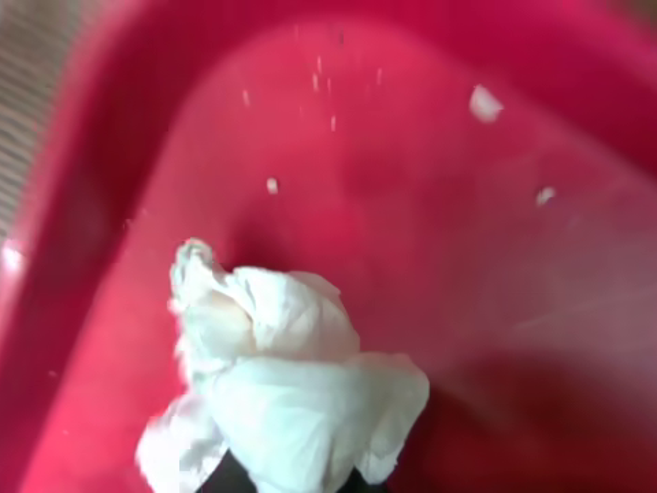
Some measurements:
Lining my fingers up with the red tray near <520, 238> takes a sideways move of 4.7 centimeters to the right.
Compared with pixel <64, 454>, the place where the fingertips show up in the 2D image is higher.
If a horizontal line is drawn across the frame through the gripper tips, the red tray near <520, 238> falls above it.
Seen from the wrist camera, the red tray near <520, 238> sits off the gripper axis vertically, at 3.3 centimeters up.
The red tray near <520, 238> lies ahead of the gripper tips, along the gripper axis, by 1.4 centimeters.
